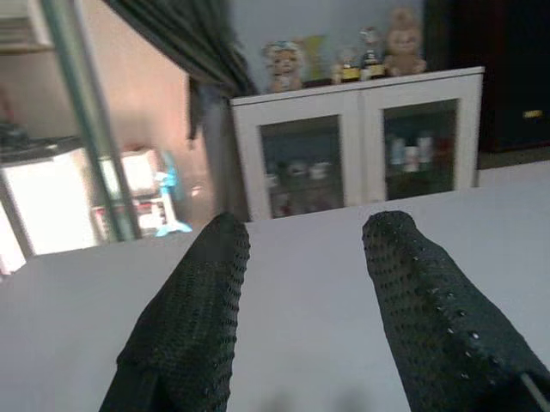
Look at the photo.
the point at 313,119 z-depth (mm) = 970
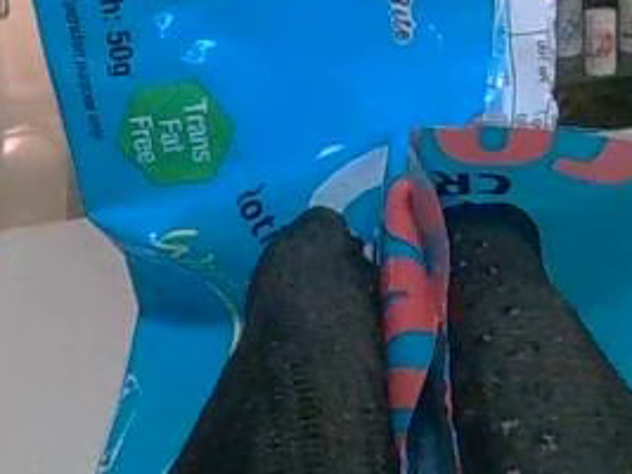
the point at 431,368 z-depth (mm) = 74
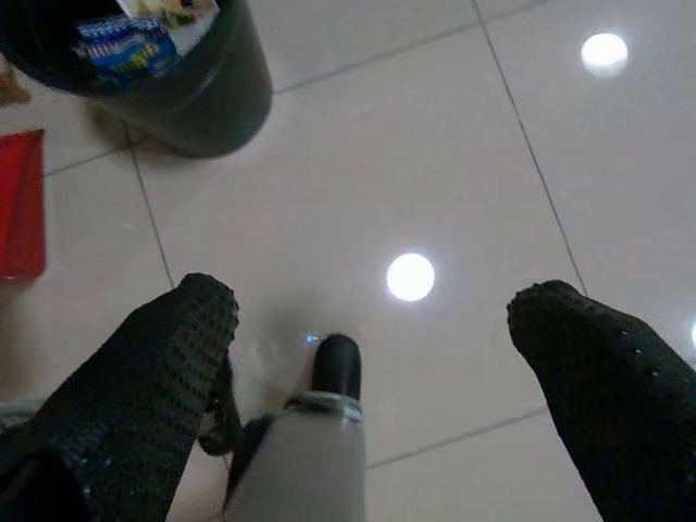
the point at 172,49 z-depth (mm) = 535
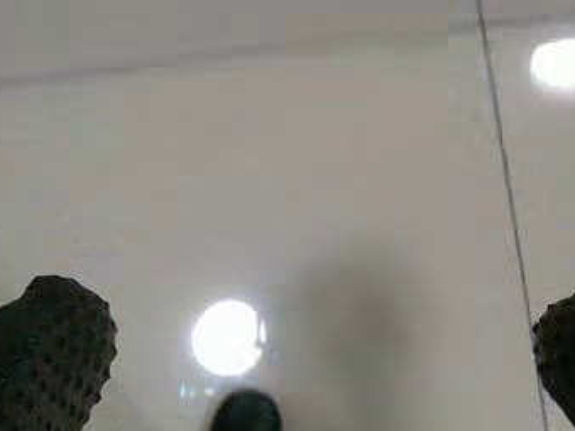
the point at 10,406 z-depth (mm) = 71
